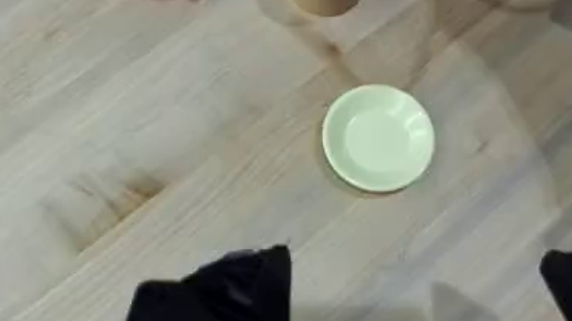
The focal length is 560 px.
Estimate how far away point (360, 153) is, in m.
0.396
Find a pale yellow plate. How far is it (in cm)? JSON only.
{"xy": [380, 136], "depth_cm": 39.9}
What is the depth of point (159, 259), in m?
0.376
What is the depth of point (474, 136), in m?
0.407
